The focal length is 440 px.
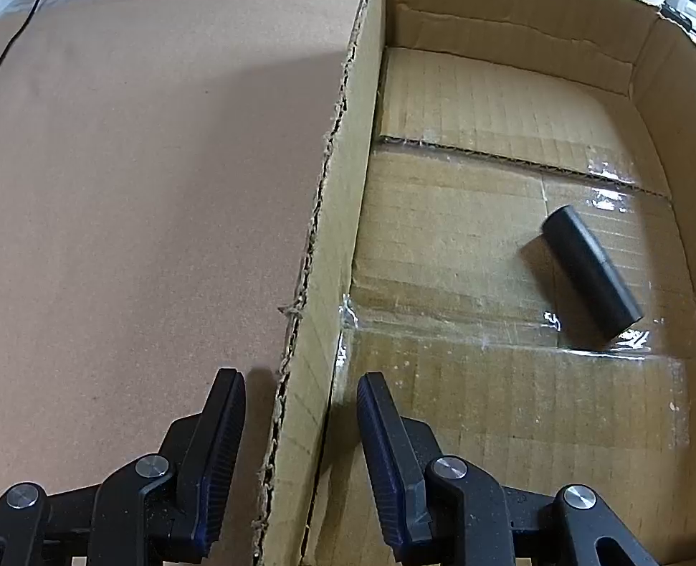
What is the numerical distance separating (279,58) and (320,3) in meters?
0.07

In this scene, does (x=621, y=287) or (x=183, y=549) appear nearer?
(x=183, y=549)

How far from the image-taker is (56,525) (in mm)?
60

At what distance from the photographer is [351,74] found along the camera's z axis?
122 mm

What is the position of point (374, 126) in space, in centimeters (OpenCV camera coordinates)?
(1.3, -6.8, 18.6)

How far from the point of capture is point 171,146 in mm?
184

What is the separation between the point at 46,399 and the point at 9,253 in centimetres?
7.5

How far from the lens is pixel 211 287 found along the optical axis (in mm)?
153

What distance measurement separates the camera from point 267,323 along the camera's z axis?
0.15m

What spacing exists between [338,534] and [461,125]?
170 mm

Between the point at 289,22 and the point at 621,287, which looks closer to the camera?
the point at 621,287

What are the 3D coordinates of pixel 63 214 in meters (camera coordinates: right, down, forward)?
(-0.126, -0.030, 0.166)

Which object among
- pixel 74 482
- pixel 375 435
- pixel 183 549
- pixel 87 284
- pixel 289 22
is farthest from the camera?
pixel 289 22

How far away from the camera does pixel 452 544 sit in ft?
0.22

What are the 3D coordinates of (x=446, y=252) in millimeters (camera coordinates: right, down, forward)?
(36, -11, 159)

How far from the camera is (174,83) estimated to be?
0.21 m

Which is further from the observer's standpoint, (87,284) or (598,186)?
(598,186)

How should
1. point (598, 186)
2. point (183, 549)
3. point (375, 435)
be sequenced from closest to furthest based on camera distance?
1. point (183, 549)
2. point (375, 435)
3. point (598, 186)

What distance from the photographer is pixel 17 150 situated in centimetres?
18.4

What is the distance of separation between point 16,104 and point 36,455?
8.60 inches

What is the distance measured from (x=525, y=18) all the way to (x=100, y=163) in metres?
0.23

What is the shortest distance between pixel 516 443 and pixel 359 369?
5.7 centimetres

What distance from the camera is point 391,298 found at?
5.88 inches
